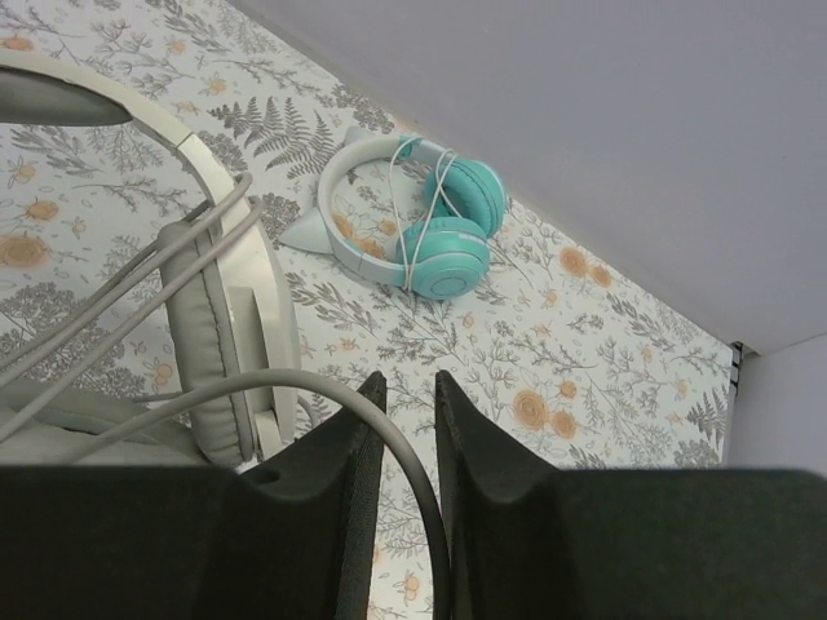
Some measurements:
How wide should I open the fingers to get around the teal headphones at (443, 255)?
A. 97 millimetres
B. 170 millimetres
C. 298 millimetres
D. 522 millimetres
B.
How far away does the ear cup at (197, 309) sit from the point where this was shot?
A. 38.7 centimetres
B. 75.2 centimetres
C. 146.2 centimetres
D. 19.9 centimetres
D.
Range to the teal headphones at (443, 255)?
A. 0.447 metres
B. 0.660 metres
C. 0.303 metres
A.
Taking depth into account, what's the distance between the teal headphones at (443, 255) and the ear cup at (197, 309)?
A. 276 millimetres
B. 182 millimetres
A.
